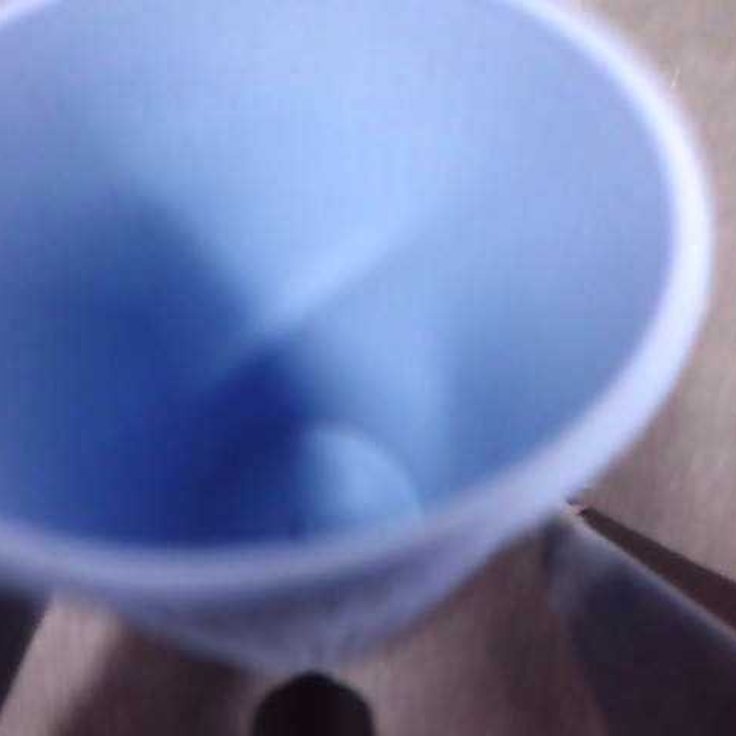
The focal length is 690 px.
1. Measured only along the gripper's pointing direction, how far away from the fingertips is the cup at pixel (261,307)?
12 millimeters.
2. To point the jaws dead-on at the cup at pixel (261,307), how much should they move horizontally and vertically in the tool frame?
8 millimeters to the left and 35 millimeters up.
